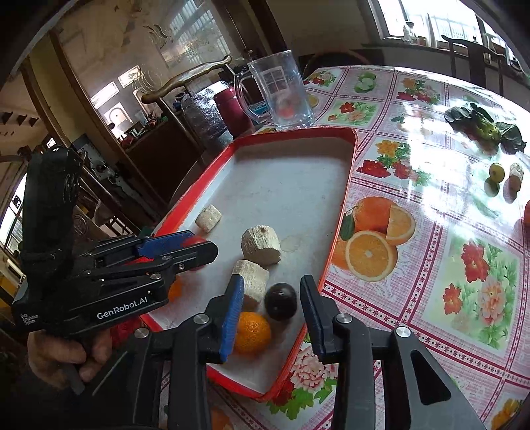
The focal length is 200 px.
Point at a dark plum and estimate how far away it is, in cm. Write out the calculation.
Position in the image: (280, 301)
Endpoints: (280, 282), (280, 322)
Size in the image = 322 − 282 = 40 px
Physical size ≈ 2.9 cm
Distance from the camera = focal length × physical size ÷ size in the image = 200 × 2.9 ÷ 40 = 14.5 cm
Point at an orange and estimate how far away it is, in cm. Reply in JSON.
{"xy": [253, 332], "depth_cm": 12.2}
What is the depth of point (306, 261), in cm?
17.2
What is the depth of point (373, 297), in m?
0.132
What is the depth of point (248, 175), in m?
0.289
